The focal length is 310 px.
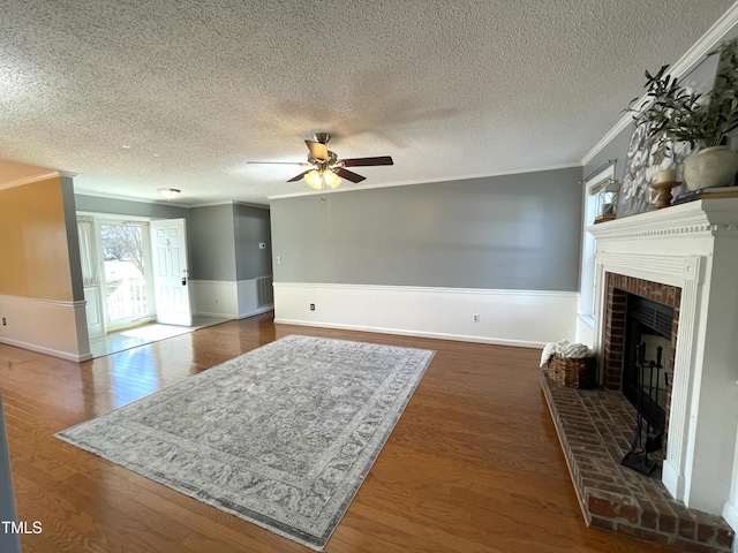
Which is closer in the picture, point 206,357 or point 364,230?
point 206,357

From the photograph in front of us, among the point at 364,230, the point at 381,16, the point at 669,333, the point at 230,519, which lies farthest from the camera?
the point at 364,230

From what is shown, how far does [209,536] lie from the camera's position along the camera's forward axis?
1.54 m

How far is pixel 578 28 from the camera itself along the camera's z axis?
148cm

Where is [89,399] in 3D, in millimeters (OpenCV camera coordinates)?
(-2680, 1177, 2949)

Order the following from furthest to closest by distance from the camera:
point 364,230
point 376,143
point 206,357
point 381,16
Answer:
point 364,230
point 206,357
point 376,143
point 381,16

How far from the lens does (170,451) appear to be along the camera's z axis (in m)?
2.16

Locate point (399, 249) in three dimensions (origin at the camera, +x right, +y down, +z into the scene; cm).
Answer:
(48, -43, 486)

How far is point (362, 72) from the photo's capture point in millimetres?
1799

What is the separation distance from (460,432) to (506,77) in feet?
8.11

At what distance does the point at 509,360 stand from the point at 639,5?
3.35 meters

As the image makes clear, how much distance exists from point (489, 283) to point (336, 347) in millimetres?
2356

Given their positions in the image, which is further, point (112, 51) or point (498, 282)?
point (498, 282)

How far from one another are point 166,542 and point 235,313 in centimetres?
525

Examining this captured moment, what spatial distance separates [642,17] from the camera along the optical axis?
1.43 metres

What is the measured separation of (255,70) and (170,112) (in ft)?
3.10

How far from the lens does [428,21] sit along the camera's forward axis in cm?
141

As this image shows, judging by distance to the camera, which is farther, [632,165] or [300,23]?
[632,165]

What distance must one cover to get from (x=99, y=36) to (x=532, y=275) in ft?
14.8

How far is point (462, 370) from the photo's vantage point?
11.5 ft

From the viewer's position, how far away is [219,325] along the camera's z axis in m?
5.84

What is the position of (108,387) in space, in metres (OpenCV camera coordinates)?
(-2.70, 1.16, 3.20)

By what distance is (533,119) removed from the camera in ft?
8.16
